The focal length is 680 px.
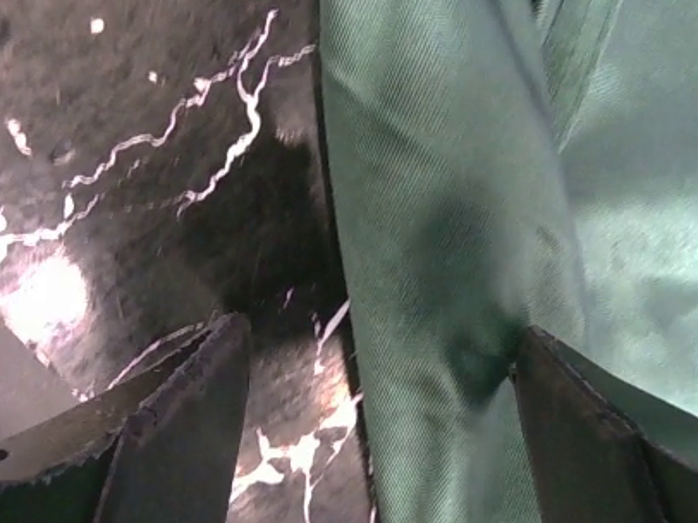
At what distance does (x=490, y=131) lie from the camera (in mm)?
137

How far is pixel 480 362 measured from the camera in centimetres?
14.9

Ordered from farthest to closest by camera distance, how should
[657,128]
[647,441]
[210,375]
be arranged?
[657,128] > [210,375] > [647,441]

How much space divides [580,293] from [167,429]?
0.100 meters

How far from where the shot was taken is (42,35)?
5.15 inches

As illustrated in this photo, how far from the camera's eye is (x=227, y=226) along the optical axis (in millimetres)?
149

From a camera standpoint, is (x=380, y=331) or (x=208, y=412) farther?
(x=380, y=331)

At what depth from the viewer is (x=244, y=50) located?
0.458 ft

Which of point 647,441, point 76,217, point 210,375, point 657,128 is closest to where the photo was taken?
point 647,441

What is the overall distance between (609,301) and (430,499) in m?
0.070

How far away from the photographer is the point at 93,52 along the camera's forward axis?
5.26 inches

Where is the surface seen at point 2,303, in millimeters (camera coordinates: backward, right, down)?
(-143, -72, 9)

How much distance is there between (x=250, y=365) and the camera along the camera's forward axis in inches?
6.04

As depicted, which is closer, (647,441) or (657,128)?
(647,441)

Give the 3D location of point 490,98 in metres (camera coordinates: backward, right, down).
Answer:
(-0.135, 0.029, -0.033)

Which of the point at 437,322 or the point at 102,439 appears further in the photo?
the point at 437,322

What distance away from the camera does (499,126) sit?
0.137m

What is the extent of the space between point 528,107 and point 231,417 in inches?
3.47

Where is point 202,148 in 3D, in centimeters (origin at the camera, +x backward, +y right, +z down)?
(-14.3, -3.1, -2.4)

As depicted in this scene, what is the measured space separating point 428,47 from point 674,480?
92 mm

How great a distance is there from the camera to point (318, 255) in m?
0.156

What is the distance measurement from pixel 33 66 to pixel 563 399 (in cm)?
11.6
